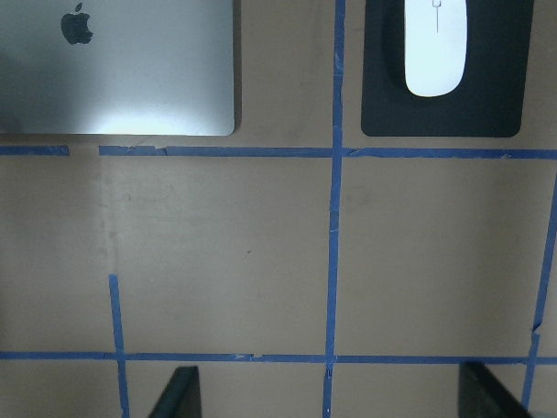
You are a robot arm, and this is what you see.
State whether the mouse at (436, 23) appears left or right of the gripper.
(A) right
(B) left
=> A
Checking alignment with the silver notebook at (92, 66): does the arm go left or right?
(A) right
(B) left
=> B
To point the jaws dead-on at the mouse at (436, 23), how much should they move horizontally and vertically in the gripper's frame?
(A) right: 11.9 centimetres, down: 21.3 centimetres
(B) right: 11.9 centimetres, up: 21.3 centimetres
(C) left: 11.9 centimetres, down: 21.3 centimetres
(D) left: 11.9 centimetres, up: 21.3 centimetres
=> B
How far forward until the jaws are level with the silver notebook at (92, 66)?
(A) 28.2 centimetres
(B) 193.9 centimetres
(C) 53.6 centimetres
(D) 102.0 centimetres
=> A
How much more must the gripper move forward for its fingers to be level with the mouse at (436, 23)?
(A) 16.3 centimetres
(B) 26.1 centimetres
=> B
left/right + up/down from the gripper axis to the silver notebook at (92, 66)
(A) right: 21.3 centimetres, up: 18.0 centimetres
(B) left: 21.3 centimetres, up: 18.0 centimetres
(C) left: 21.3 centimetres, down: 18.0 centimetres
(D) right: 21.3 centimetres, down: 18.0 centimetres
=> B
